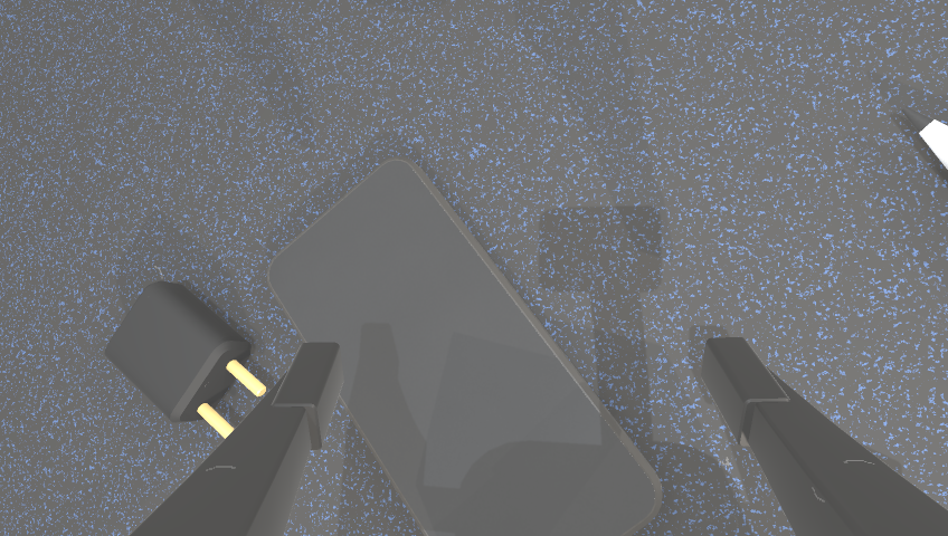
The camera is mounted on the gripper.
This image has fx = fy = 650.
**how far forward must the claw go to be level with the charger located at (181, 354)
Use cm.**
4.7

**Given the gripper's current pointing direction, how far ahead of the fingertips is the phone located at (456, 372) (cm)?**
3.1

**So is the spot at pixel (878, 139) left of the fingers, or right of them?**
right

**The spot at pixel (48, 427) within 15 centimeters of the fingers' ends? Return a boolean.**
false

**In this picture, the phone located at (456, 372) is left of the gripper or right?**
left

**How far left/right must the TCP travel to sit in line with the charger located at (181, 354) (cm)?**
left 11.6

